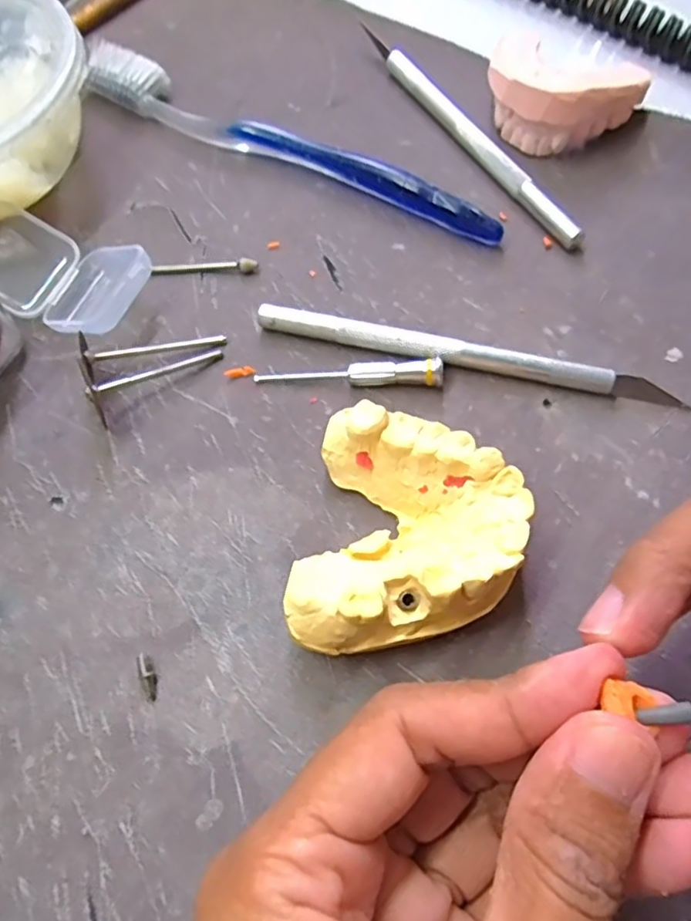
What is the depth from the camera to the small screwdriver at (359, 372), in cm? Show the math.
Edge pixels: (254, 375), (444, 374)
Real span across the line of sight ≈ 6.1 cm
Span in the image = √((444 − 254)² + (375 − 374)²) = 190 px
Focal length ≈ 600 px
Distance from the camera = focal length × real span ÷ span in the image = 600 × 6.1 ÷ 190 = 19.3 cm
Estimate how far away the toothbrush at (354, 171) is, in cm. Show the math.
Edge pixels: (86, 60), (501, 244)
Real span across the line of sight ≈ 17.5 cm
Span in the image = √((501 − 86)² + (244 − 60)²) = 454 px
Distance from the camera = focal length × real span ÷ span in the image = 600 × 17.5 ÷ 454 = 23.1 cm
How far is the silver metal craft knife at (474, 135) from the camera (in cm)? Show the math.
Edge pixels: (362, 26), (581, 246)
Real span across the line of sight ≈ 12.2 cm
Span in the image = √((581 − 362)² + (246 − 26)²) = 310 px
Distance from the camera = focal length × real span ÷ span in the image = 600 × 12.2 ÷ 310 = 23.6 cm
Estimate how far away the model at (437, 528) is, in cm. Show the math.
Edge pixels: (410, 414), (349, 655)
Real span across the line of sight ≈ 6.8 cm
Span in the image = √((410 − 349)² + (655 − 414)²) = 249 px
Distance from the camera = focal length × real span ÷ span in the image = 600 × 6.8 ÷ 249 = 16.4 cm
